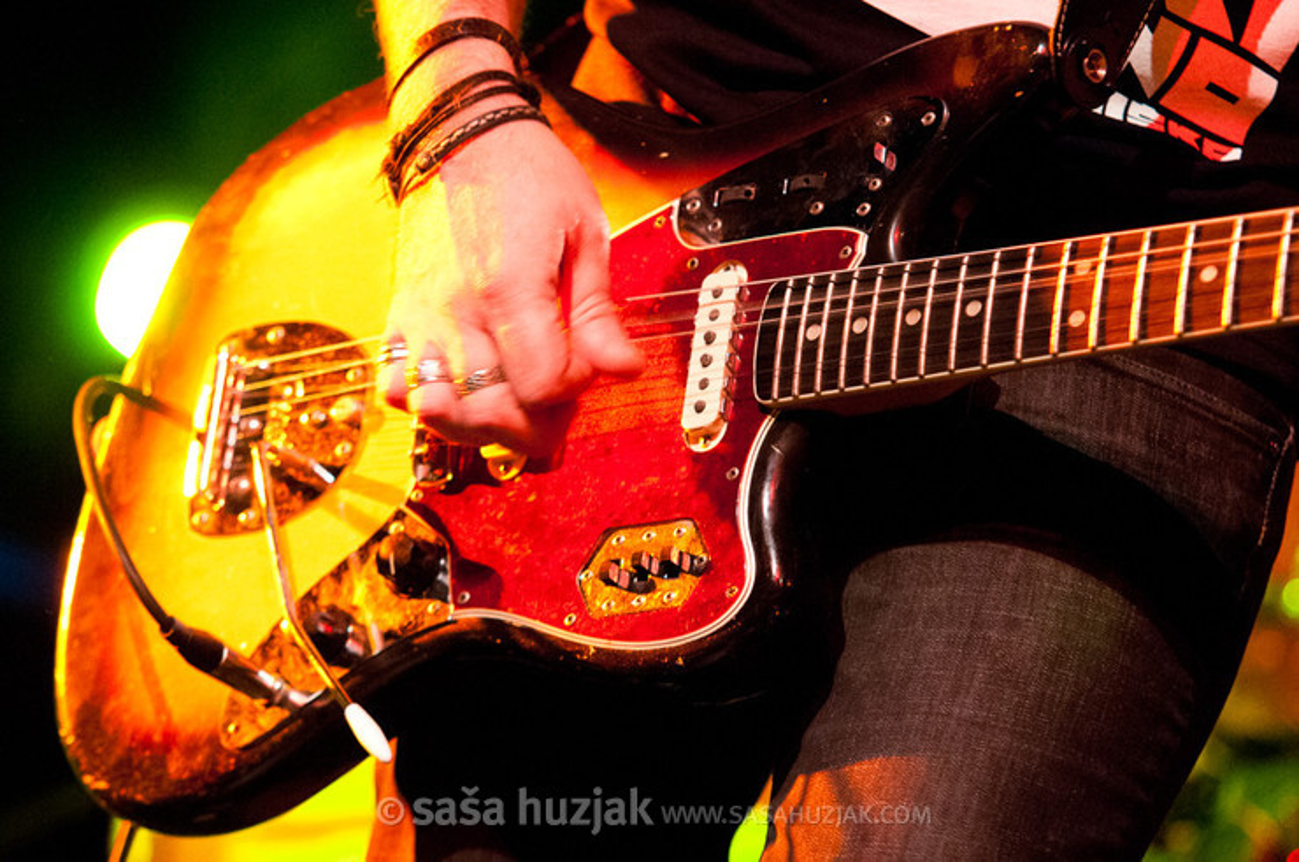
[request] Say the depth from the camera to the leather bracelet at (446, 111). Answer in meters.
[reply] 0.736 meters
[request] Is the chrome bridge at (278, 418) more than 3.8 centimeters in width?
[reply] Yes
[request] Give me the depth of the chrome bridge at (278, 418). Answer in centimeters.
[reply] 79.7 centimeters
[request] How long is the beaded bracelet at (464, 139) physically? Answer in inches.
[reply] 3.0 inches
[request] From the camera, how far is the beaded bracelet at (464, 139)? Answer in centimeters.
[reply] 72.0 centimeters
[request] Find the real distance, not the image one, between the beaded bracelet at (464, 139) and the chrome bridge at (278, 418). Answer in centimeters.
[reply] 18.3 centimeters
